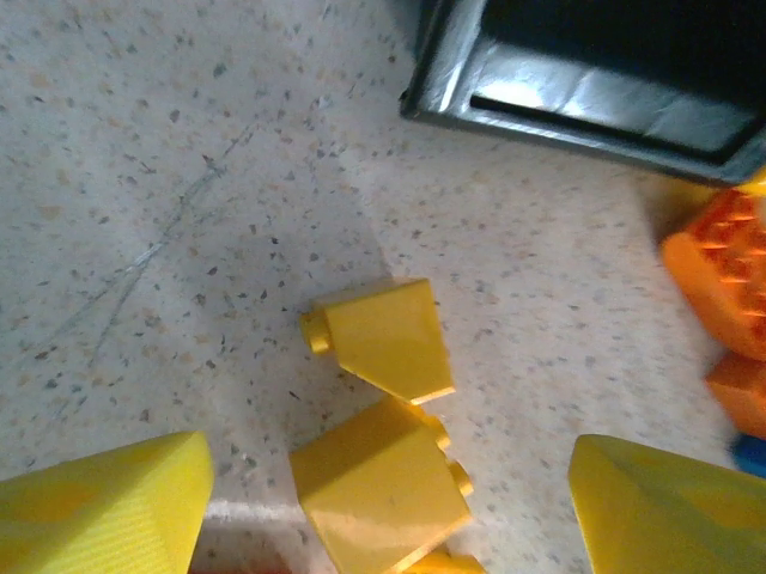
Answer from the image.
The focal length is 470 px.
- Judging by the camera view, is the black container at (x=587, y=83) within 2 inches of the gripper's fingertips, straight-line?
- no
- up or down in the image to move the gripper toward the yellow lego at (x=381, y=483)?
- down
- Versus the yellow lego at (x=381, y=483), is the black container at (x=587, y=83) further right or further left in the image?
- right
